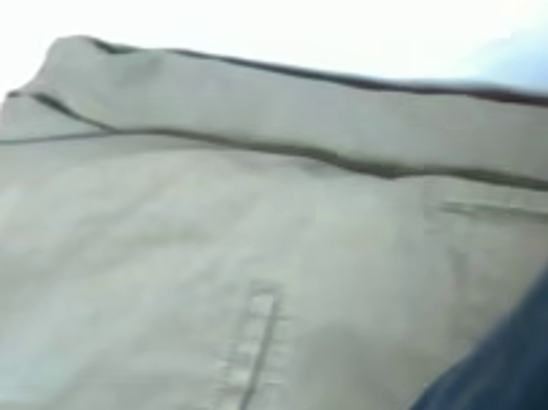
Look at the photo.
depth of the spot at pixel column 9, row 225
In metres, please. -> Its depth is about 0.394 metres.
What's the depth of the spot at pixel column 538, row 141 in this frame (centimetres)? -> 32.1 centimetres or so.
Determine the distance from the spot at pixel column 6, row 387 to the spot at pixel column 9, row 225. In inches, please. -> I get 2.8 inches.
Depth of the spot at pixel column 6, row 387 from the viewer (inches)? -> The spot at pixel column 6, row 387 sits about 14.3 inches away.
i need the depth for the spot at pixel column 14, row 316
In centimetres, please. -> About 37.4 centimetres.
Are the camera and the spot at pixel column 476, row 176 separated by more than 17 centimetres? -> Yes
